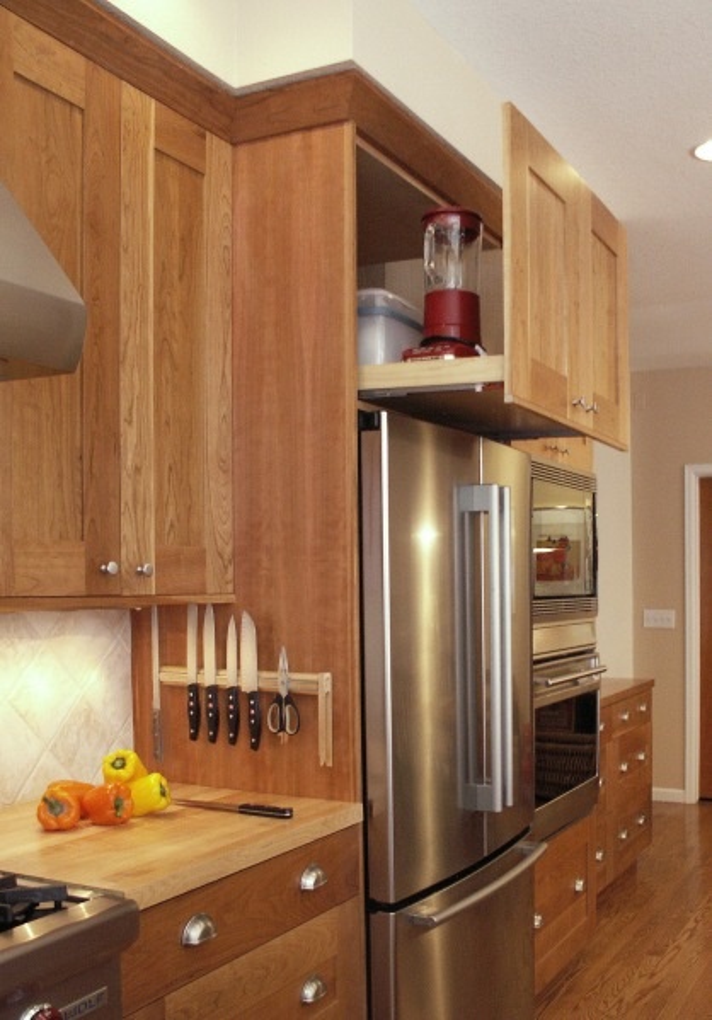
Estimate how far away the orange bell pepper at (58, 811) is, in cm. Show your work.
Opposite edges: (36, 811), (80, 811)
Physical span ≈ 8.5 cm
Apparent span = 80 − 36 = 44 px
Focal length ≈ 1130 px
Distance from the camera = focal length × physical span ÷ apparent span = 1130 × 8.5 ÷ 44 = 218.3 cm
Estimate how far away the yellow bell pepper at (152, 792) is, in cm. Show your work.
Opposite edges: (150, 772), (150, 815)
Physical span ≈ 8.8 cm
Apparent span = 815 − 772 = 43 px
Distance from the camera = focal length × physical span ÷ apparent span = 1130 × 8.8 ÷ 43 = 231.3 cm
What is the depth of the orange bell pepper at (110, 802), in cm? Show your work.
Opposite edges: (82, 806), (132, 806)
Physical span ≈ 9.9 cm
Apparent span = 132 − 82 = 50 px
Distance from the camera = focal length × physical span ÷ apparent span = 1130 × 9.9 ÷ 50 = 223.7 cm
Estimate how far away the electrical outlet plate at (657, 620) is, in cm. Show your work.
Opposite edges: (642, 618), (675, 619)
Physical span ≈ 20.2 cm
Apparent span = √((675 − 642)² + (619 − 618)²) = 33 px
Distance from the camera = focal length × physical span ÷ apparent span = 1130 × 20.2 ÷ 33 = 691.7 cm
